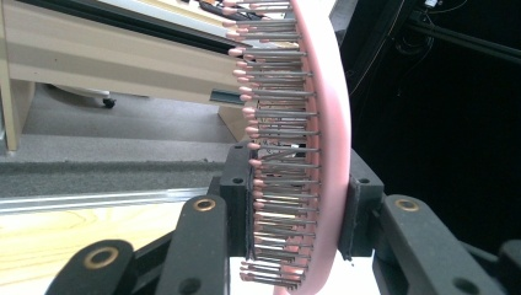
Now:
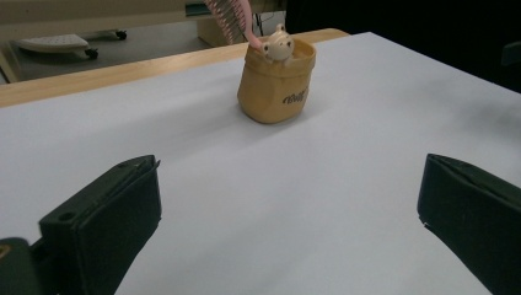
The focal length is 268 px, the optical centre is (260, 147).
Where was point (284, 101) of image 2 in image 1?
out of view
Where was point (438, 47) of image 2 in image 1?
[456, 213]
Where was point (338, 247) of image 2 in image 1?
out of view
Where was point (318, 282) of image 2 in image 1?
out of view
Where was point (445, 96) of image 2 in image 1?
out of view
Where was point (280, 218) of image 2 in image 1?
out of view
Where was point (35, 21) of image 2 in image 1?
[59, 69]
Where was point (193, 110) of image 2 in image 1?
out of view
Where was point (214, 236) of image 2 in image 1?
out of view
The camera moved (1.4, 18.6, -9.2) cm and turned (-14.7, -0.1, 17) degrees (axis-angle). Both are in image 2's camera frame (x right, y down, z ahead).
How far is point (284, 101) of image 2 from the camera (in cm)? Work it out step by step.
Same point in image 1: out of view, so can't triangulate
Depth ≈ 29.3 cm
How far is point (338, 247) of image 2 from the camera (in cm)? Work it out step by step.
Same point in image 1: out of view, so can't triangulate
Depth ≈ 20.4 cm
